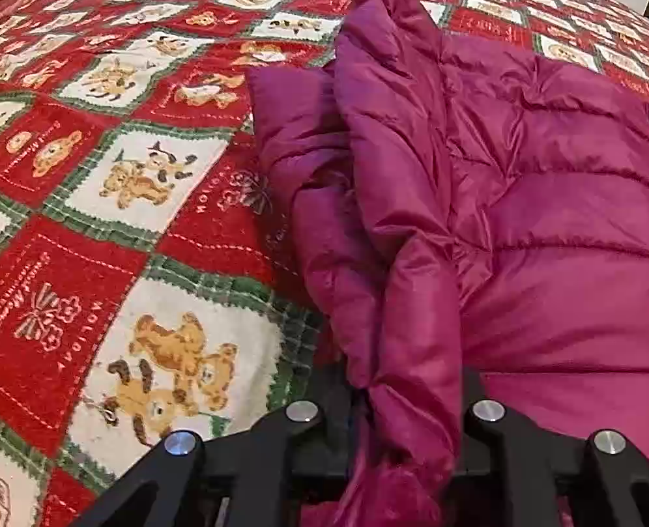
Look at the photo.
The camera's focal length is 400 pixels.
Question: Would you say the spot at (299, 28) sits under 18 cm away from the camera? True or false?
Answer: false

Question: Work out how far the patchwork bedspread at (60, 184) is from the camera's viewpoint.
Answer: 18.7 cm

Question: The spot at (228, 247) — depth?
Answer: 16.6 cm

